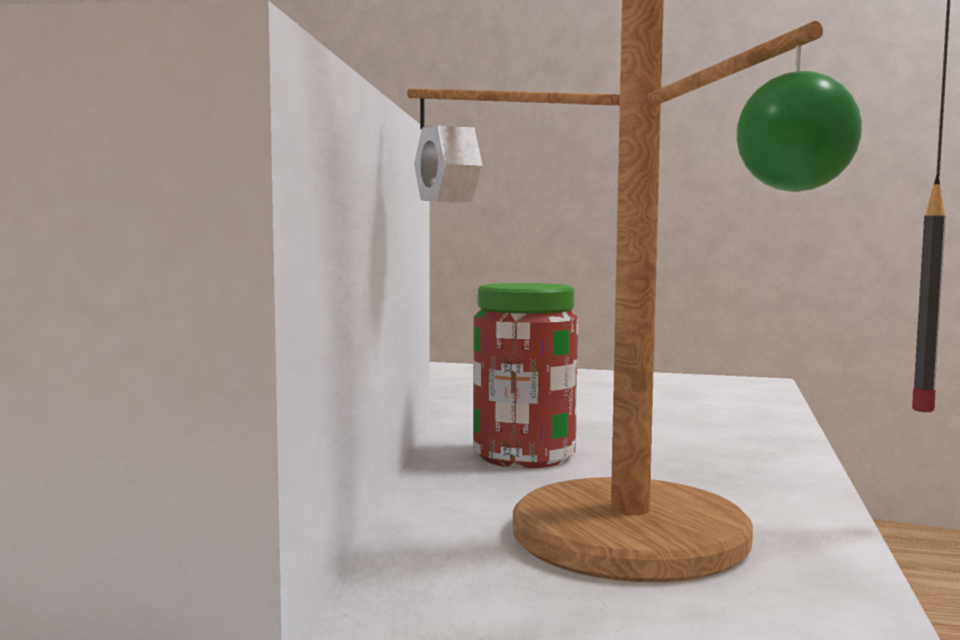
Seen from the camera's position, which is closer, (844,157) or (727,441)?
(844,157)

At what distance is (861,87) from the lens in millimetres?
2436

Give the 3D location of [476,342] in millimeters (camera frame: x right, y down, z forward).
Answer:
(-2, 14, 549)

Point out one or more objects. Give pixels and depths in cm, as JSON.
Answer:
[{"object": "nut", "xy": [451, 164], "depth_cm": 43.4}, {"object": "ball", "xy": [799, 131], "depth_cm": 29.5}]

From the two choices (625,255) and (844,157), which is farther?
(625,255)

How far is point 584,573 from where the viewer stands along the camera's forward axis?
376mm

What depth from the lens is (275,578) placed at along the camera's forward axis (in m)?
0.291

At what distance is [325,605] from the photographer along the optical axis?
1.133ft

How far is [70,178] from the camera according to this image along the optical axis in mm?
281

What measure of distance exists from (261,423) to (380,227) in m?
0.194

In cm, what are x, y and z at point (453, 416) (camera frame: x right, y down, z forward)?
(-2.1, 7.7, 68.9)

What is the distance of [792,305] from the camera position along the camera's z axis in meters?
2.568

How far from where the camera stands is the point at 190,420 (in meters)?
0.287

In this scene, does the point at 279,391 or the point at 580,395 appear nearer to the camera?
the point at 279,391

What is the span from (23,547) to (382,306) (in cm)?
21.8

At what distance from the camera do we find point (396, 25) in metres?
3.019

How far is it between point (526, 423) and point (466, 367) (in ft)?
1.303
